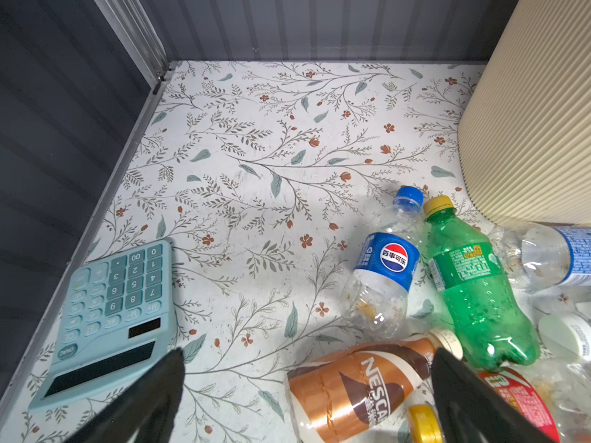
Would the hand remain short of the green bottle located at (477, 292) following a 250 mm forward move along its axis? no
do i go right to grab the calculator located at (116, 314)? no
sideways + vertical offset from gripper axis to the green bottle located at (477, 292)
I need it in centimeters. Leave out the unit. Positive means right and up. (+15.6, -6.6)
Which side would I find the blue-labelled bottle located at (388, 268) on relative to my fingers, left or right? right
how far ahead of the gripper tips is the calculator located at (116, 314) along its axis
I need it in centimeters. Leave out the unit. 13.9
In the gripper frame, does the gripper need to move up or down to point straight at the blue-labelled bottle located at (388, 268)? down
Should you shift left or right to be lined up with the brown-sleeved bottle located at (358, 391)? right
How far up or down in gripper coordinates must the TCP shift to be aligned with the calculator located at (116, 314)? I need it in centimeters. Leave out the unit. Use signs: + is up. -11.6
